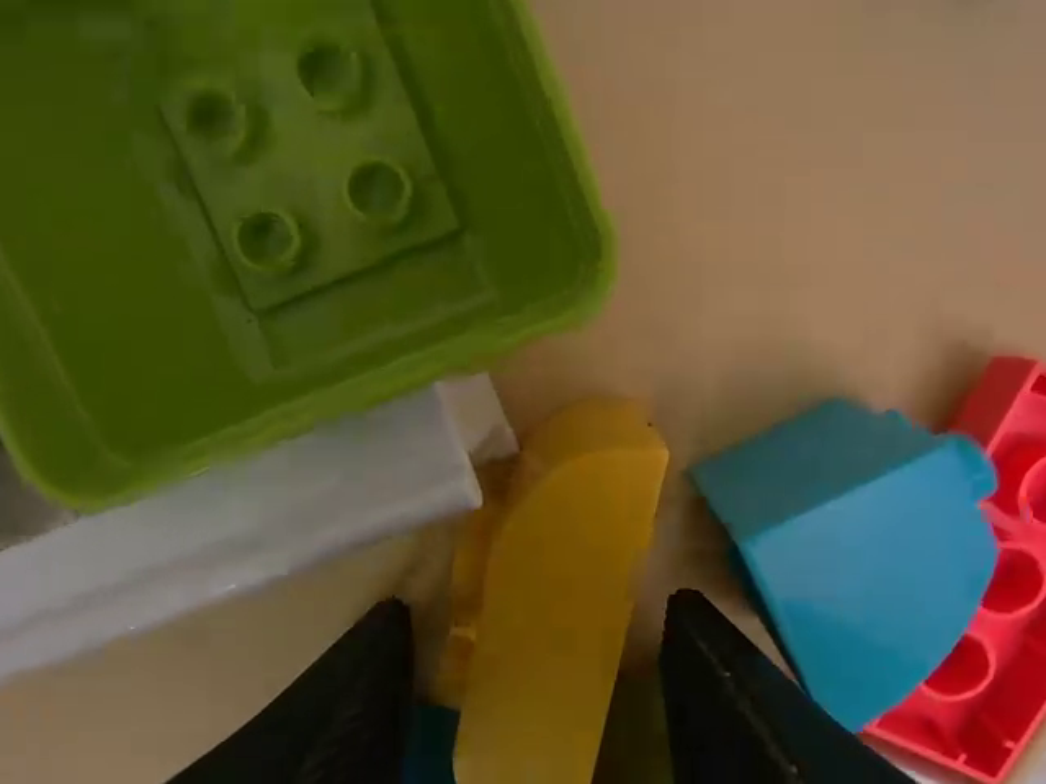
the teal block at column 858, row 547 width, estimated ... 3.3 cm
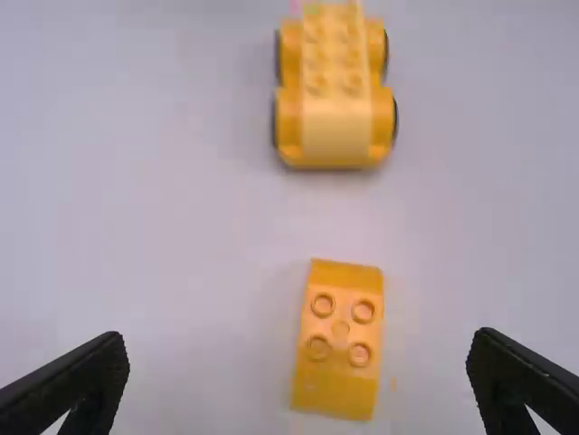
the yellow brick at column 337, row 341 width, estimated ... 3.1 cm
